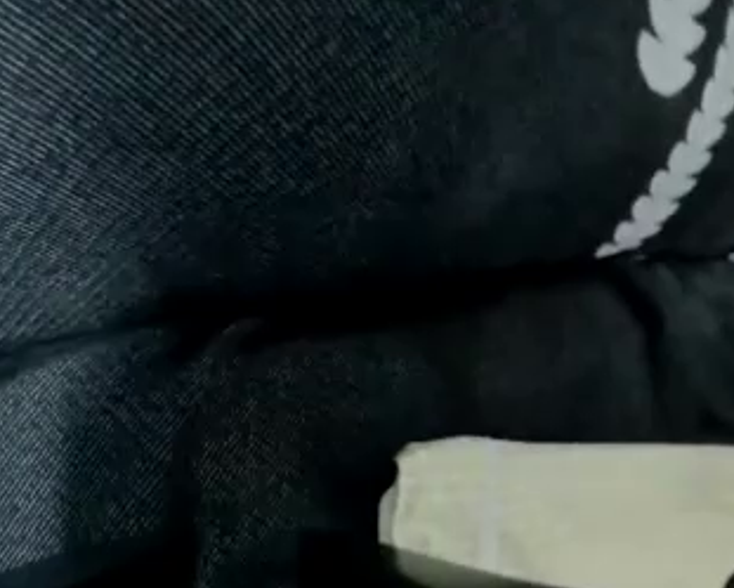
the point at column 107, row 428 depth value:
11.5 centimetres
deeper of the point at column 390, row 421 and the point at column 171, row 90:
the point at column 390, row 421
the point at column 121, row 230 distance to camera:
10.3 centimetres
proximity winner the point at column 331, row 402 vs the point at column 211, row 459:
the point at column 211, row 459
